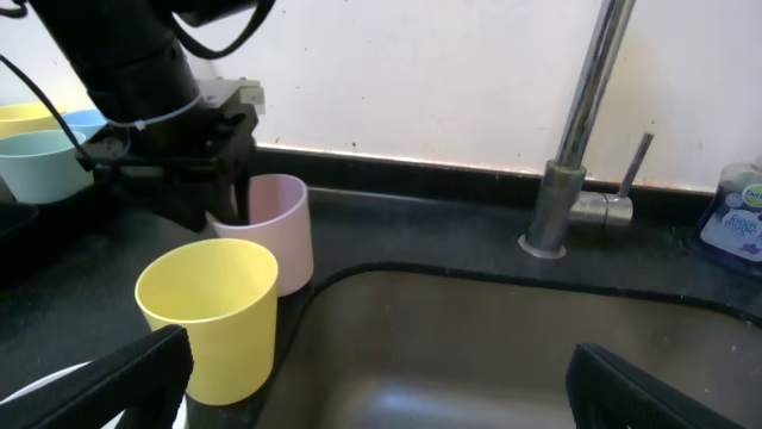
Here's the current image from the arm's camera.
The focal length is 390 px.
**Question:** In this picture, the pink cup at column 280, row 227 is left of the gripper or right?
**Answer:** Left!

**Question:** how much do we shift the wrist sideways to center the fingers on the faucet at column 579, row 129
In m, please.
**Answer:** I'd say 0.180 m to the right.

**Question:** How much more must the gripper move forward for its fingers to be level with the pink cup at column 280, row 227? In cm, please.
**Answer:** Roughly 18.1 cm.

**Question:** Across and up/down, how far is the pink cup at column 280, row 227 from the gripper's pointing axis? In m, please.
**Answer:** Go 0.077 m to the left and 0.067 m down.

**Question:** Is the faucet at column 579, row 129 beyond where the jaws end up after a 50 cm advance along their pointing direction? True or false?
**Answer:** false

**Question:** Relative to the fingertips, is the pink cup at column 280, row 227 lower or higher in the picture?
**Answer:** In the picture, the pink cup at column 280, row 227 appears higher than the fingertips.

